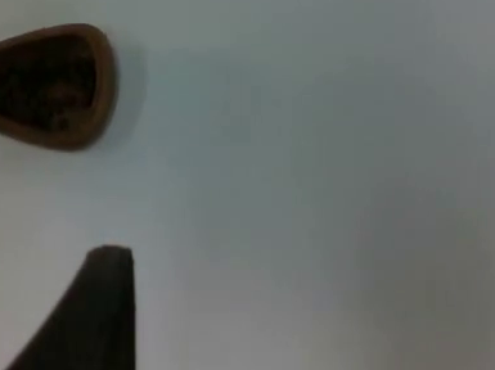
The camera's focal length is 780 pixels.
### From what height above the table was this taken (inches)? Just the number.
16.1

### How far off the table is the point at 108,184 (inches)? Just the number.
0.0

